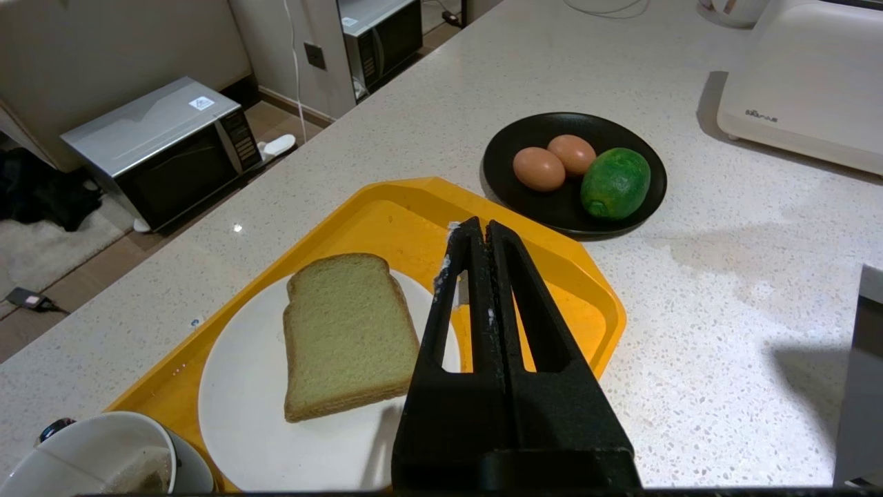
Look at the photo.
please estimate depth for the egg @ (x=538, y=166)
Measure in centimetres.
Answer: 48.2 centimetres from the camera.
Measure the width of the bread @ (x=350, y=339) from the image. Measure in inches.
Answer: I'd say 4.1 inches.
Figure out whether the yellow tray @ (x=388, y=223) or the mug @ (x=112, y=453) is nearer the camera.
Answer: the mug
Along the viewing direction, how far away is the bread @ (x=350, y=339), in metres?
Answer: Around 0.369 metres.
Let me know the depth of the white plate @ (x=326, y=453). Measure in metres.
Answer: 0.331 metres, roughly.
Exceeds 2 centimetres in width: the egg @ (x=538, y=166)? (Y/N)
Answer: Y
